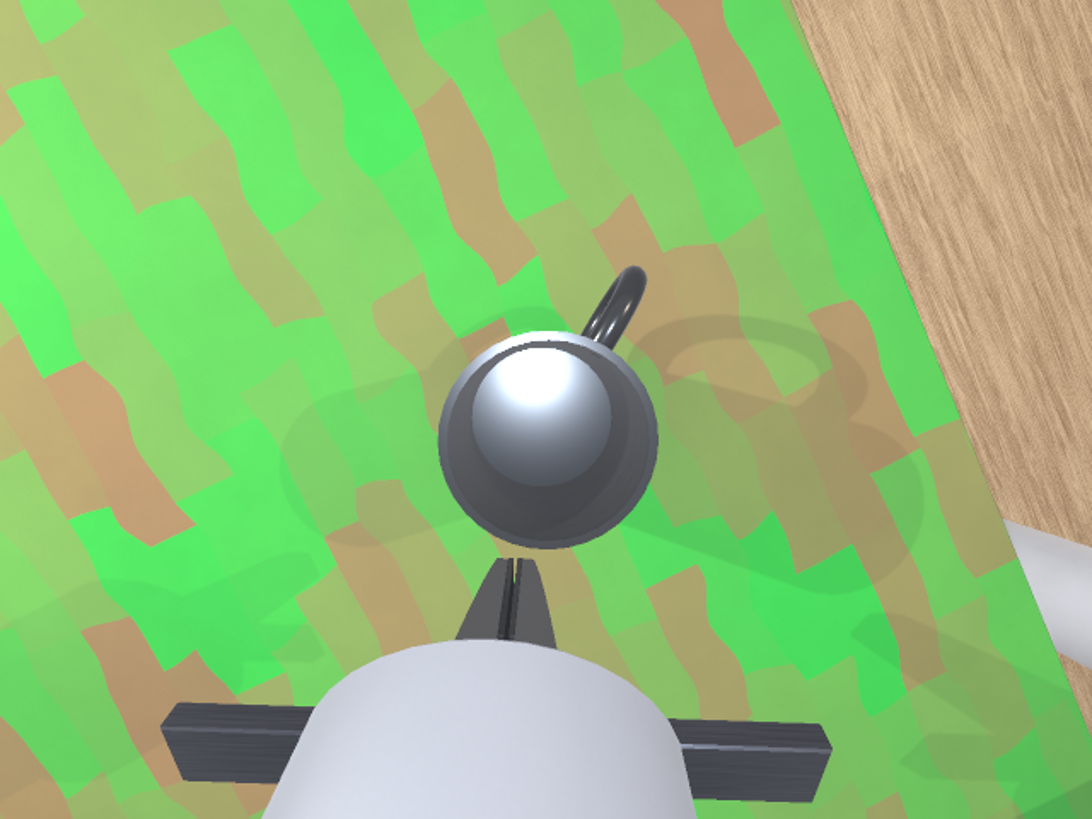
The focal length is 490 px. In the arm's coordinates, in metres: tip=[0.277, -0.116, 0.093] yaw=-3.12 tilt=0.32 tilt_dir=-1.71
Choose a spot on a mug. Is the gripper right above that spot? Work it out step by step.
Mug: pixel (553, 430)
Going straight down, the gripper lands at: (519, 494)
Gap right in the picture ≈ 0.016 m
Gap up in the picture ≈ 0.034 m
Picture right, in the arm's axes = (cos(yaw), sin(yaw)) = (cos(-3.12), sin(-3.12)) = (-1.000, -0.022)
Picture up, in the arm's axes = (-sin(yaw), cos(yaw)) = (0.022, -1.000)
Move = gap right × picture right + gap up × picture up = 0.016 × (-1.000, -0.022) + 0.034 × (0.022, -1.000) = (-0.015, -0.034) m
New position = tip + move = (0.277, -0.116) + (-0.015, -0.034) = (0.262, -0.150) m
Distance to move = √((-0.015)² + (-0.034)²) = 0.037 m
Lined up (within 0.02 m)? 0.037 ≥ 0.02, so no
